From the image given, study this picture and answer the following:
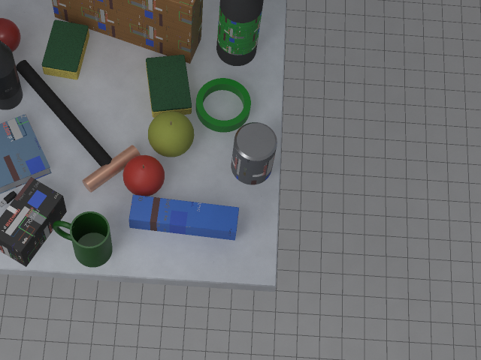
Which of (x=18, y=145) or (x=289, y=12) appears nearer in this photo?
(x=18, y=145)

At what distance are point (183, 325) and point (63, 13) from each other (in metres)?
0.963

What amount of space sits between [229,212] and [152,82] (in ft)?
0.968

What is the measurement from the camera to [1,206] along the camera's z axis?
1873 millimetres

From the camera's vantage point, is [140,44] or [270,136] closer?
[270,136]

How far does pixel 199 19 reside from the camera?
6.406ft

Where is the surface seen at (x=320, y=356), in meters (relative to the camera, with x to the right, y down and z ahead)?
(0.198, 0.439, 2.664)

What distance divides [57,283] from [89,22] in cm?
89.9

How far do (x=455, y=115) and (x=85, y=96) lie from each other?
1322 mm

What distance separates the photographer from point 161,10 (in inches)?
74.38

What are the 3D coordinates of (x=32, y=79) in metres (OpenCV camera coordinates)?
(-0.378, -0.183, 1.958)

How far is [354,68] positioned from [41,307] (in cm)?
108.1

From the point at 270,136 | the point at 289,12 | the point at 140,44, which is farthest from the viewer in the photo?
the point at 289,12

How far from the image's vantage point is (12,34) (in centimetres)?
196.0

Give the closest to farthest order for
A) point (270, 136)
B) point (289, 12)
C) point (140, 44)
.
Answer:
point (270, 136)
point (140, 44)
point (289, 12)

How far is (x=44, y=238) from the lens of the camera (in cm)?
184.6

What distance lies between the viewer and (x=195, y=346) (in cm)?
265.5

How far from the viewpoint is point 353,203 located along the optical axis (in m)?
2.839

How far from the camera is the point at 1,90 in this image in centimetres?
189.0

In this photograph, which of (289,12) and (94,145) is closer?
(94,145)

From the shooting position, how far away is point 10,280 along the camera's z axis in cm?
269.7

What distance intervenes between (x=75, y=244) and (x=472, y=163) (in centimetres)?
145.9

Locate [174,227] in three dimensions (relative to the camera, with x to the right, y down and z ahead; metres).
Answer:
(-0.113, 0.082, 1.854)
